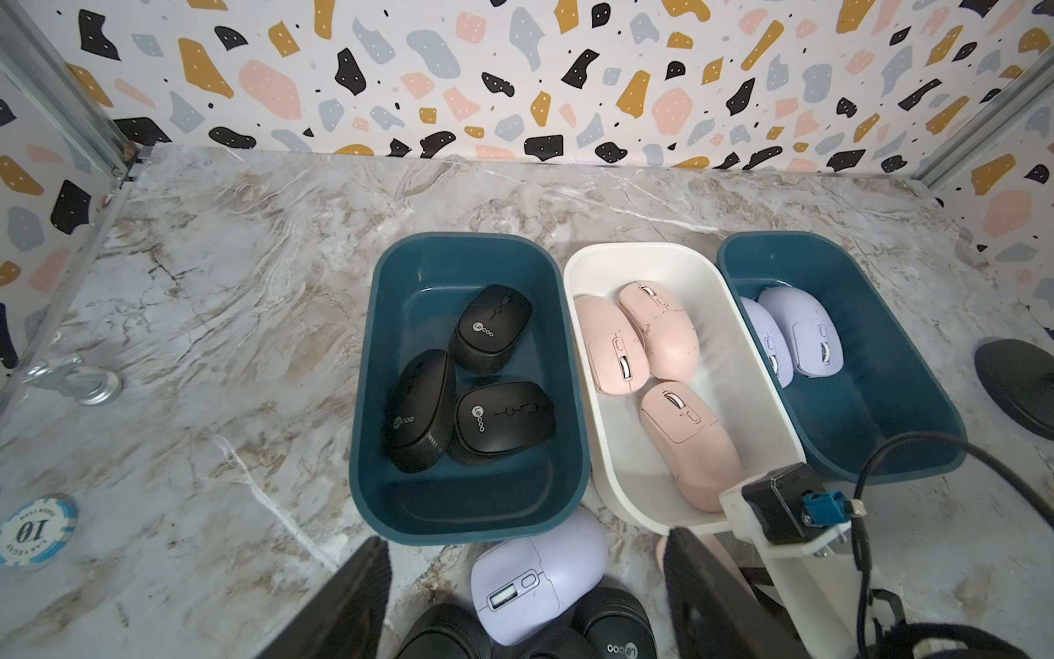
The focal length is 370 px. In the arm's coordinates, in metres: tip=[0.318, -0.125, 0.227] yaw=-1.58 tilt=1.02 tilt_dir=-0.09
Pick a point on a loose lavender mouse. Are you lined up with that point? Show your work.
Loose lavender mouse: pixel (536, 575)
Going straight down, the gripper lands at: (483, 571)
Error right in the image ≈ 0.036 m
Error up in the image ≈ -0.002 m
Image right, in the arm's axes = (cos(yaw), sin(yaw)) = (cos(-1.58), sin(-1.58)) = (-0.009, -1.000)
Image up, in the arm's axes = (-sin(yaw), cos(yaw)) = (1.000, -0.009)
Move = error right * image right + error up * image up = 0.036 * (-0.009, -1.000) + (-0.002) * (1.000, -0.009) = (-0.002, -0.036) m
Target = tip + move = (0.318, -0.125) + (-0.002, -0.036) = (0.316, -0.161) m
Length of the move = sqrt((-0.002)^2 + (-0.036)^2) = 0.036 m
Lined up (within 0.02 m)? 0.036 >= 0.02, so no
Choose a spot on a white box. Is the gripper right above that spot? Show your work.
White box: pixel (758, 423)
Going straight down, the gripper lands at: (483, 571)
Error right in the image ≈ 0.229 m
Error up in the image ≈ 0.103 m
Image right, in the arm's axes = (cos(yaw), sin(yaw)) = (cos(-1.58), sin(-1.58)) = (-0.009, -1.000)
Image up, in the arm's axes = (-sin(yaw), cos(yaw)) = (1.000, -0.009)
Move = error right * image right + error up * image up = 0.229 * (-0.009, -1.000) + 0.103 * (1.000, -0.009) = (0.101, -0.230) m
Target = tip + move = (0.318, -0.125) + (0.101, -0.230) = (0.419, -0.355) m
Length of the move = sqrt(0.101^2 + (-0.230)^2) = 0.251 m
Lined up (within 0.02 m)? 0.251 >= 0.02, so no
